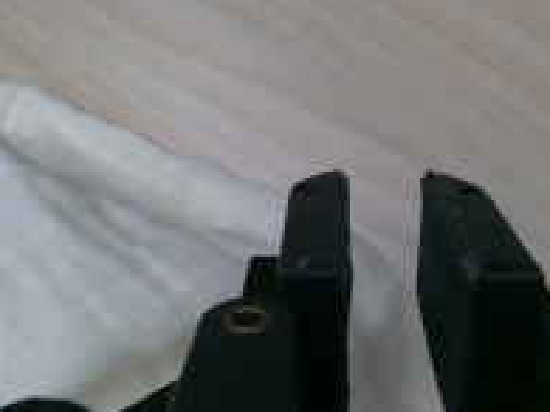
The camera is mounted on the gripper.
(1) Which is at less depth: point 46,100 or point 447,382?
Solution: point 447,382
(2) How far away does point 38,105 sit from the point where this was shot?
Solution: 187 mm
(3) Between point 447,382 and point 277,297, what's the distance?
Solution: 27 mm
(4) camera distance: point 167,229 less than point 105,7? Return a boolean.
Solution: true
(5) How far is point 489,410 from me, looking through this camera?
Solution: 76 mm
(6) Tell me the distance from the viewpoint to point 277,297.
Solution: 74 mm
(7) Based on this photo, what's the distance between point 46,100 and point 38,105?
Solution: 3 mm
